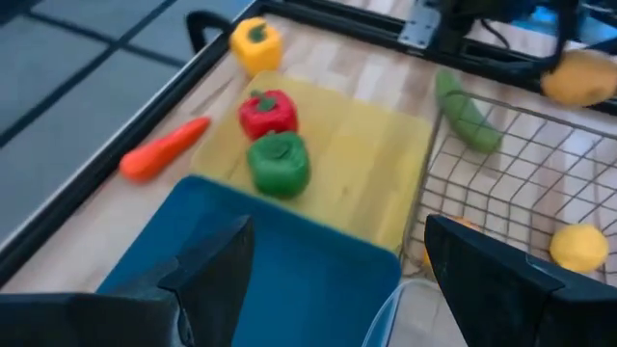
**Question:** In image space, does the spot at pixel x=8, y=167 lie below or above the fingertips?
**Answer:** Above.

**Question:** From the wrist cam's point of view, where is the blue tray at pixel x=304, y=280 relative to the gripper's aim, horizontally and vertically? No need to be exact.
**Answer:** Left: 19 millimetres, down: 179 millimetres.

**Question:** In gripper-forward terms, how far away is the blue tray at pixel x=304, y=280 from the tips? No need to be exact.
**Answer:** ~200 millimetres.

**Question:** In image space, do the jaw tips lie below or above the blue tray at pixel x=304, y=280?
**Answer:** Above.

